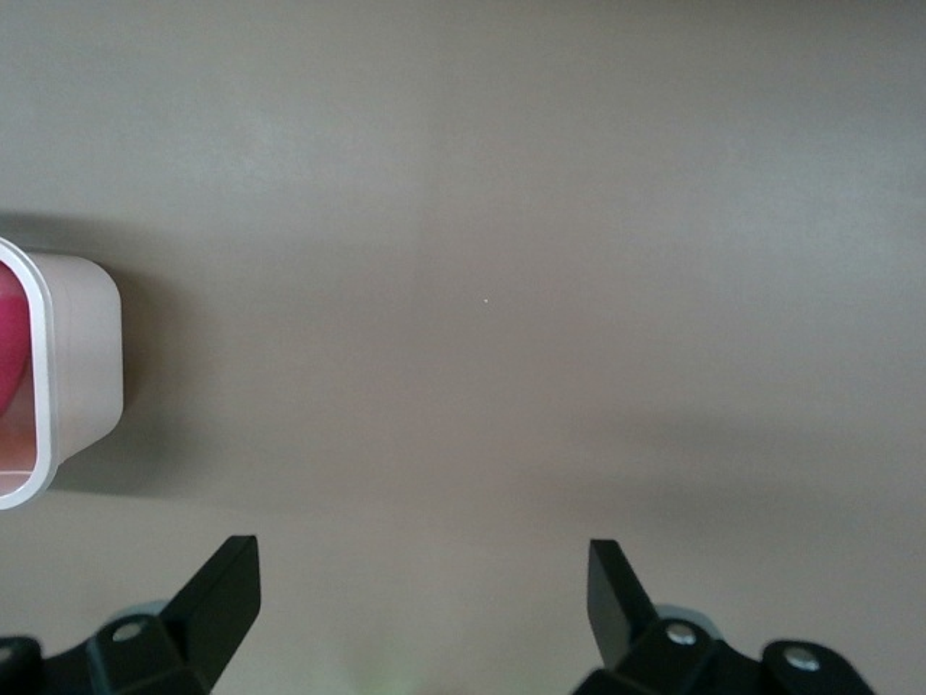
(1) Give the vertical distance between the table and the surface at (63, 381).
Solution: 5.0 inches.
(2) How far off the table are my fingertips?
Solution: 16.6 inches.
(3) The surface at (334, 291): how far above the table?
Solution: 0.0 inches.
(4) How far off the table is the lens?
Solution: 22.6 inches.
